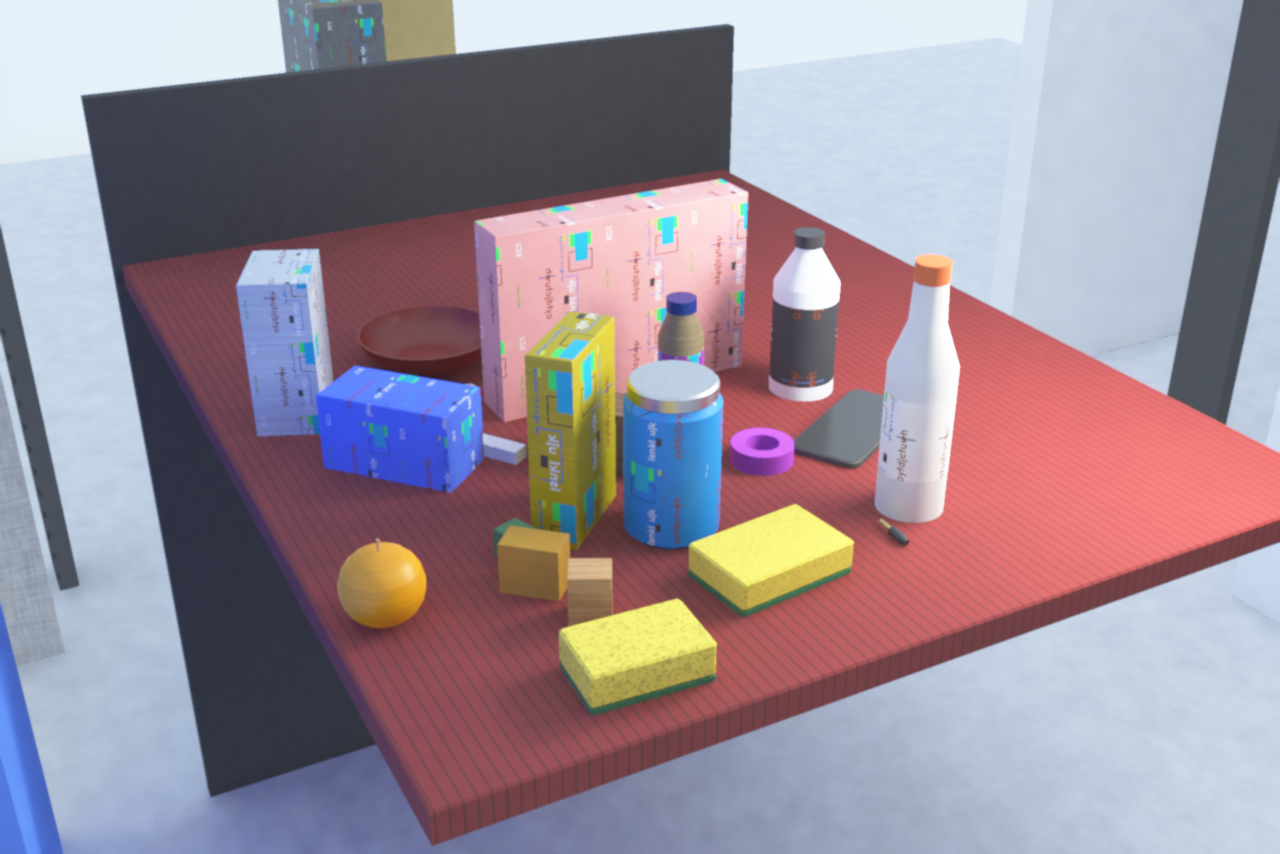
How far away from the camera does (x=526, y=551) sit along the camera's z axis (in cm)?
110.1

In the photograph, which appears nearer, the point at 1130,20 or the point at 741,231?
the point at 741,231

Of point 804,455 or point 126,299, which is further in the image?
point 126,299

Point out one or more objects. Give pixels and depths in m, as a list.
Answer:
- box (610, 278): 1.383 m
- sponge (636, 656): 0.993 m

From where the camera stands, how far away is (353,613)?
1.059 meters

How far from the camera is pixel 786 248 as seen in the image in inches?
72.26

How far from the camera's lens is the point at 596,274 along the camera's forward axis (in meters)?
1.373

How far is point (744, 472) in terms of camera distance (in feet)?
4.269

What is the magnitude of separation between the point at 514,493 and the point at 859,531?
310 millimetres

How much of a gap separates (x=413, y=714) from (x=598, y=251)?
0.541 metres

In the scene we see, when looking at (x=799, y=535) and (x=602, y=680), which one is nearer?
(x=602, y=680)

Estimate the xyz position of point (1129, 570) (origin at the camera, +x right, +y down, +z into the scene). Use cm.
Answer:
(40.4, 11.8, 115.7)

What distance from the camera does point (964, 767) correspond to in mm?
2237

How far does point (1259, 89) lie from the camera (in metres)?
2.796

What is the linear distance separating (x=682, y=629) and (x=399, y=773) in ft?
0.736

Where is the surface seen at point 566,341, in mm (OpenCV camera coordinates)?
(-60, -69, 1136)

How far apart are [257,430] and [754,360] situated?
527 mm

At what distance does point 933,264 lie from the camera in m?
1.135
